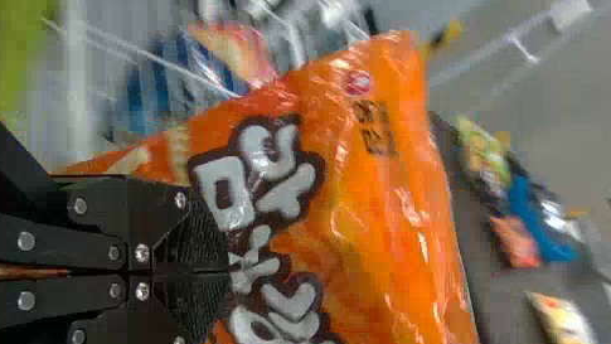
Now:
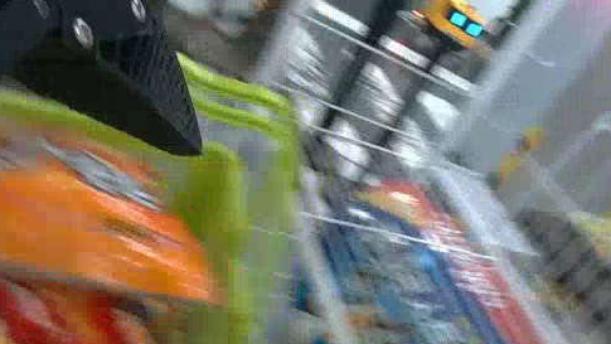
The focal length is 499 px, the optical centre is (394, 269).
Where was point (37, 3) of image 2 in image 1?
moved
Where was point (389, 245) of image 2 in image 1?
[205, 95]
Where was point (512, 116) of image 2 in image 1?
[434, 4]
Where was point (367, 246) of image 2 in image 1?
[182, 91]
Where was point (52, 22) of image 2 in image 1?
on the gripper
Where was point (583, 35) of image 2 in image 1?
out of view
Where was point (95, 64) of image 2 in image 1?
on the gripper
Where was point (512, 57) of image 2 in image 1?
out of view
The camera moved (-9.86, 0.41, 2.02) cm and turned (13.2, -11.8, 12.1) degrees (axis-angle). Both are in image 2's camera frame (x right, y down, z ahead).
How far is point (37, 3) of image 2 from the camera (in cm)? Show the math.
Match in image 1: it moved, so can't triangulate
Depth: about 8.9 cm
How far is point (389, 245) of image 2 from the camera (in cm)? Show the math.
Match in image 1: (205, 95)
Lens distortion: small
Without the rotation = (205, 95) rotated by (-13.2, 11.8, -12.1) degrees = (303, 250)
Disparity in x = 303 - 389 = -86 px
Pixels from centre = 303 - 394 = -91 px
Depth = (focal length * move right - pixels from centre * move ahead) / disparity = (499 * (-9.86) - (-91) * 2.02) / (-86) = (-4920.14 - (-183.82)) / (-86) = -4736.32 / (-86) = 55.1 cm
